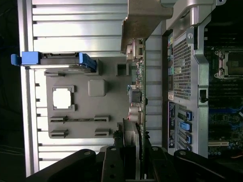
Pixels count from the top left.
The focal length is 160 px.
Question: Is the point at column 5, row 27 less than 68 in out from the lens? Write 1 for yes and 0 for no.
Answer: 1

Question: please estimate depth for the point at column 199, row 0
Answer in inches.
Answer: about 9.2 in

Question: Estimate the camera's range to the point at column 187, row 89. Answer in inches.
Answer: about 11.0 in

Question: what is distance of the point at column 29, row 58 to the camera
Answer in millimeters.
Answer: about 246 mm

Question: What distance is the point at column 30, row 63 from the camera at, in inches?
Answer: about 9.7 in

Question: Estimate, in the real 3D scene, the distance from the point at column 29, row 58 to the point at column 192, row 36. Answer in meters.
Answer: about 0.260 m

